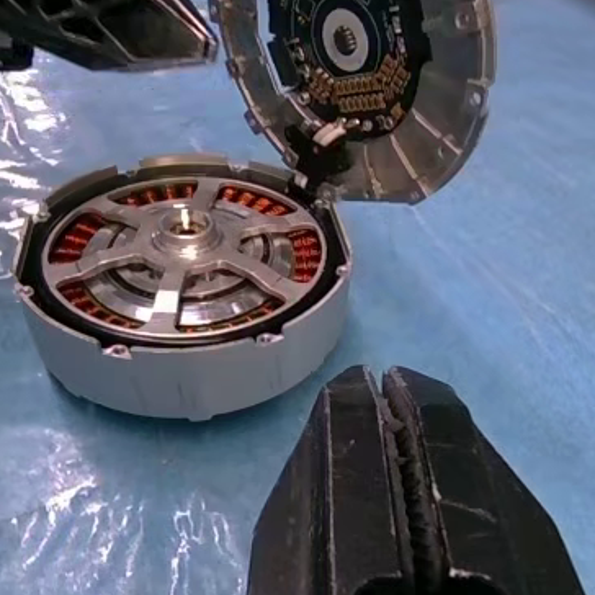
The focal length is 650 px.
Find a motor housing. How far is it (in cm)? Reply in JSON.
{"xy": [180, 363], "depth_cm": 14.9}
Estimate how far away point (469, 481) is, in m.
0.070
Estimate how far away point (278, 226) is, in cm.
18.5
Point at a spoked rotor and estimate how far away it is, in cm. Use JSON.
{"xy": [180, 252], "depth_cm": 17.4}
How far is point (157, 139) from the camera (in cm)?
28.6
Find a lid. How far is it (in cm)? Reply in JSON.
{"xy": [350, 56], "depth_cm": 16.9}
